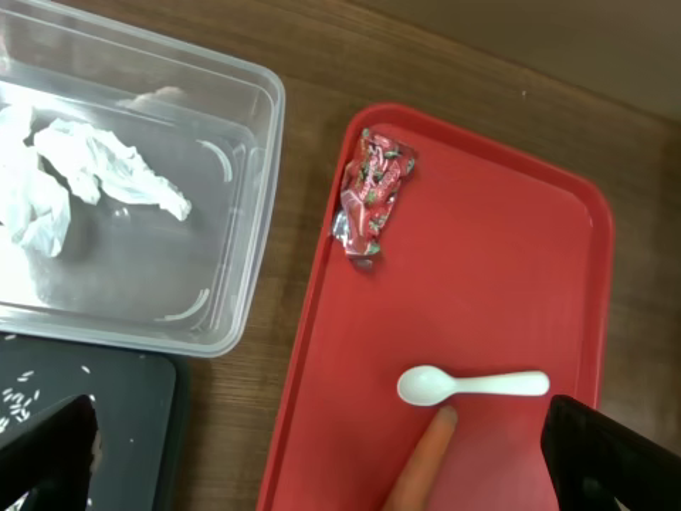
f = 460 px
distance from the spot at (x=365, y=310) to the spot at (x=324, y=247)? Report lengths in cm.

6.4 centimeters

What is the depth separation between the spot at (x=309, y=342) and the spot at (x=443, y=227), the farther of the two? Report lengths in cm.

5.7 centimeters

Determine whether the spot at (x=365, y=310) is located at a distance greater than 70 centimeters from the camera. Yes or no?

no

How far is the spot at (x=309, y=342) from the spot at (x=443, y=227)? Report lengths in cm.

16.5 centimeters

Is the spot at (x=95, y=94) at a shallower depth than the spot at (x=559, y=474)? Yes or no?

no

